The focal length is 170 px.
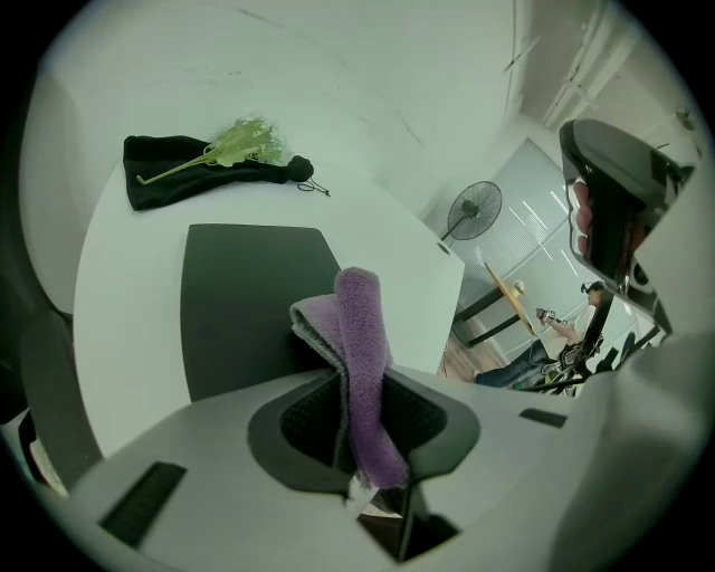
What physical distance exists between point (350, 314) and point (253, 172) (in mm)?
282

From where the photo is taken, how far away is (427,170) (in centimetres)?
103.5

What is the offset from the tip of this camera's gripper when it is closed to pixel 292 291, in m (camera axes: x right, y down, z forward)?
(-0.063, -0.050, 0.028)

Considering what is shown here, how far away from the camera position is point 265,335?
0.105m

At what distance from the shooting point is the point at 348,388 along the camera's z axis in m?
0.094

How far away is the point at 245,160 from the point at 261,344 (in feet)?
0.984

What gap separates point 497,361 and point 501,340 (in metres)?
0.351

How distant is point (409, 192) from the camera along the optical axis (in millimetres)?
1159

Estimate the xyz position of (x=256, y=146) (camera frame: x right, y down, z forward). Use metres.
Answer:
(-0.173, -0.240, 0.214)

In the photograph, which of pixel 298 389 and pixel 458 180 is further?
pixel 458 180

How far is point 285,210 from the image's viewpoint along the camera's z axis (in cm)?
23.0

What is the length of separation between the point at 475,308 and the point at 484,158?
1.905 m

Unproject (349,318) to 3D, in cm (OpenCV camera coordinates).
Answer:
(-0.5, 1.9, 9.9)

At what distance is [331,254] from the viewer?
19.3 centimetres

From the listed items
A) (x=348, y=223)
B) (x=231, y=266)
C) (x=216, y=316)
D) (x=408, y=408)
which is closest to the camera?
(x=408, y=408)

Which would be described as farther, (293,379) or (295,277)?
(295,277)

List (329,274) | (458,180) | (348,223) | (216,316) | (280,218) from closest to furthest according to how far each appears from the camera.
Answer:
(216,316), (329,274), (280,218), (348,223), (458,180)

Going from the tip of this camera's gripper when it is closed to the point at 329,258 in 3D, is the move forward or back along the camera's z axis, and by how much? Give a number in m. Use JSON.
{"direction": "forward", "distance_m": 0.076}

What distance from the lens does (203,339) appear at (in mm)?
82

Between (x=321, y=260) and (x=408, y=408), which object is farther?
(x=321, y=260)

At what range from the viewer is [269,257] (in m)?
0.147

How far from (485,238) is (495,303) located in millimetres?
923

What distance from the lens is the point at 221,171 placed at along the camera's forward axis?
18.7cm

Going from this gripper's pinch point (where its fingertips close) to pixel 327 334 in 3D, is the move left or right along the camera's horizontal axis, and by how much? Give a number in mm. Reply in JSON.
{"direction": "left", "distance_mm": 26}

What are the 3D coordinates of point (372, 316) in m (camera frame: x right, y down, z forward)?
(0.009, 0.018, 0.100)

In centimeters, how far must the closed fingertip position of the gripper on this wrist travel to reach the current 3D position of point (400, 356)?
7.5

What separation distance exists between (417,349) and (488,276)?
8.313 ft
